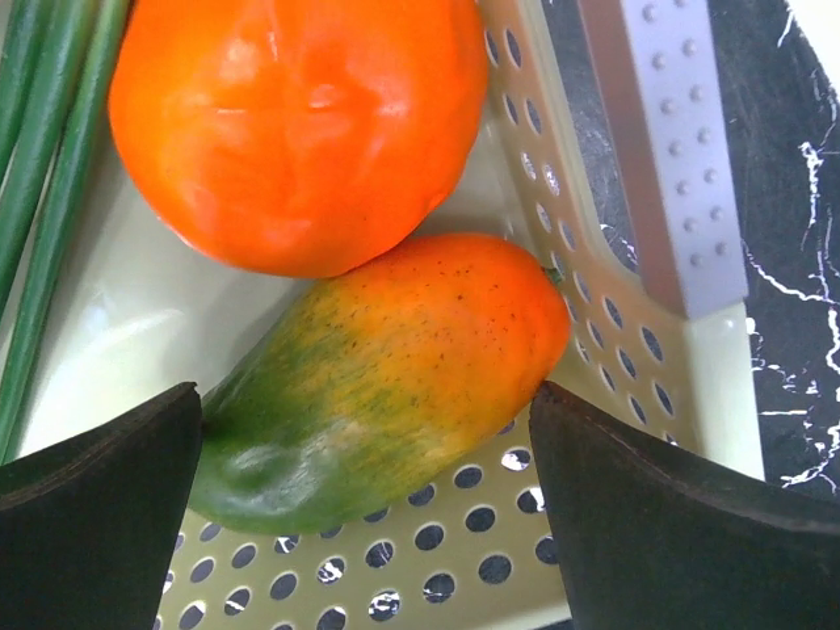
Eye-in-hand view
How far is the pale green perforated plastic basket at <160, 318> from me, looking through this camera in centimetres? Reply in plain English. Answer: It's about 17.8 centimetres away.
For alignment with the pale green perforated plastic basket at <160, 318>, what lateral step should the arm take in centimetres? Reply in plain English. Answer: It's 6.4 centimetres left.
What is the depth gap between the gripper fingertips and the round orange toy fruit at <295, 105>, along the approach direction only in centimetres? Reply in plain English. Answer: Close to 1.7 centimetres.
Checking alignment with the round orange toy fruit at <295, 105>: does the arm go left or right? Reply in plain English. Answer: Going by the photo, left.
